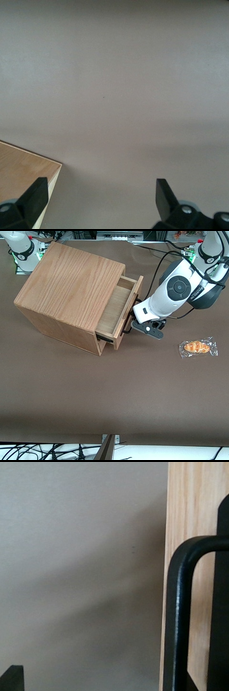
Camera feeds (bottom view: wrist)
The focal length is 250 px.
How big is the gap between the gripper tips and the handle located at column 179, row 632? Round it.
approximately 7 centimeters
